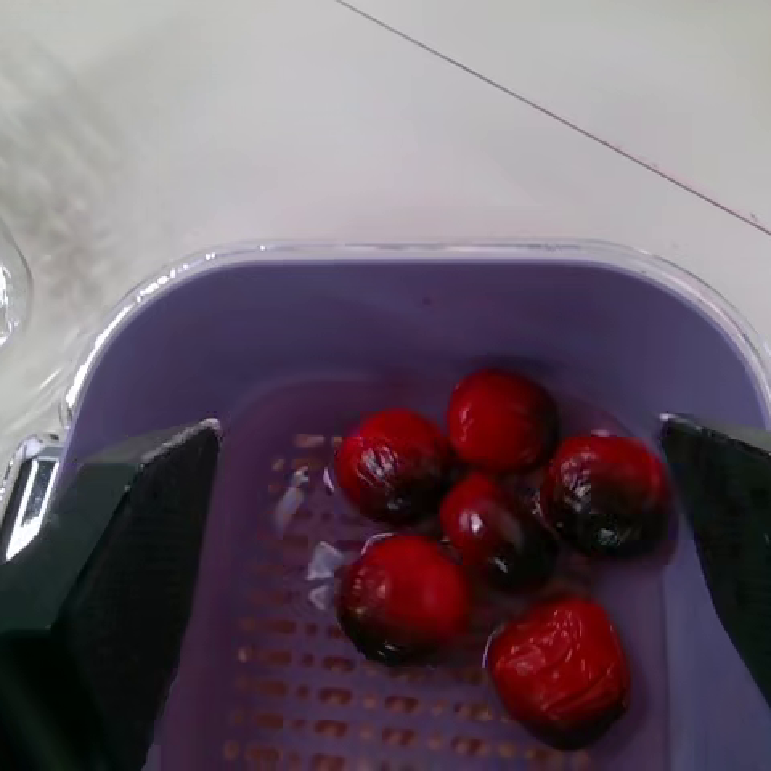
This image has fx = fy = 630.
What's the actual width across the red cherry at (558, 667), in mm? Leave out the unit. 30
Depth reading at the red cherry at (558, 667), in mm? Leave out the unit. 143
